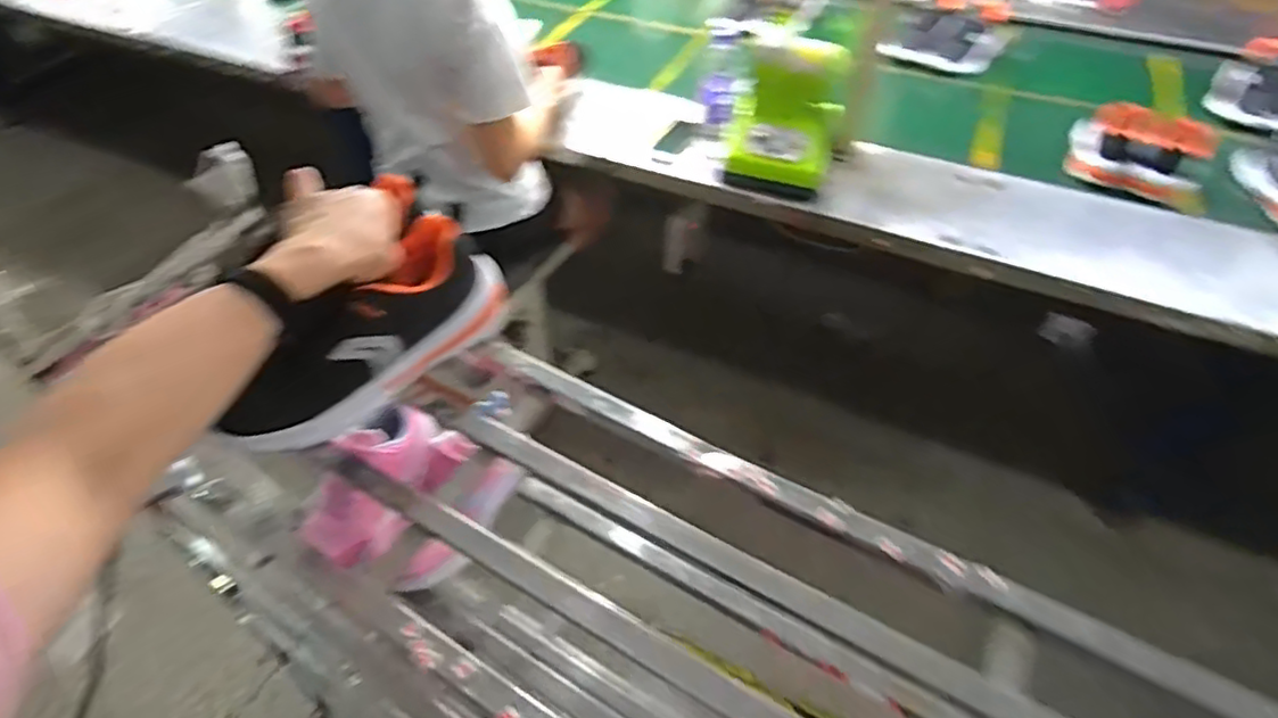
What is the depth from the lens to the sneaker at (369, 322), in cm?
61.1
